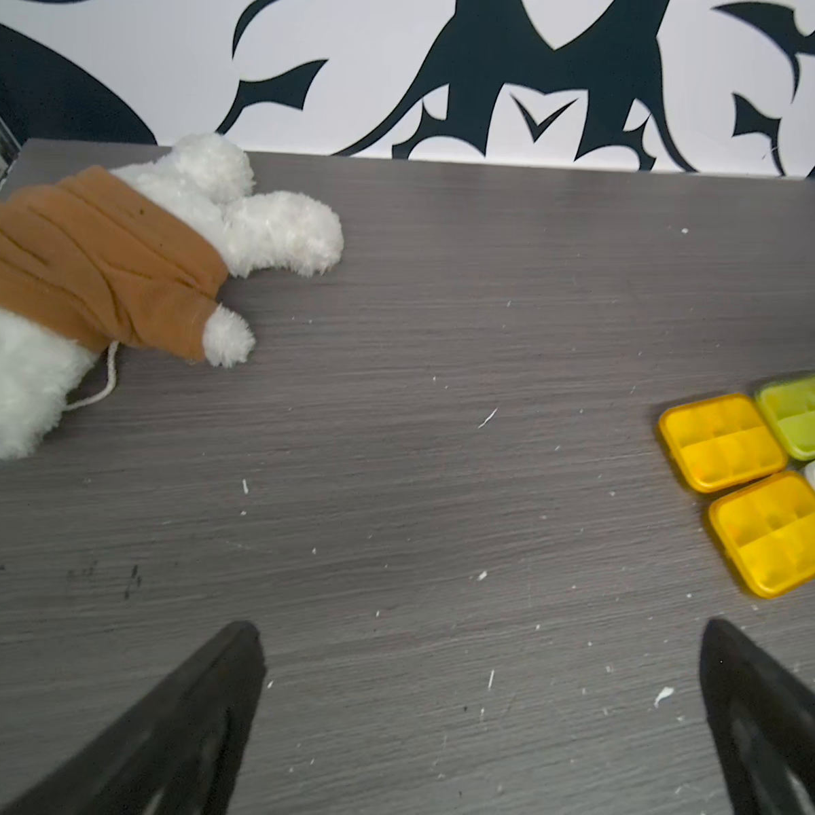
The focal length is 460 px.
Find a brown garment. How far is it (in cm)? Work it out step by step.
Location: (79, 256)
Endpoints: (43, 325), (112, 175)
Apparent size = √((112 − 43)² + (325 − 175)²) = 165 px
Physical size ≈ 11.3 cm
Distance from the camera = focal length × physical size / apparent size = 460 × 11.3 / 165 = 31.5 cm
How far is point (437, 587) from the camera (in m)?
0.303
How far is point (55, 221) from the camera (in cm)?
29.9
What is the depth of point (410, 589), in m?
0.300
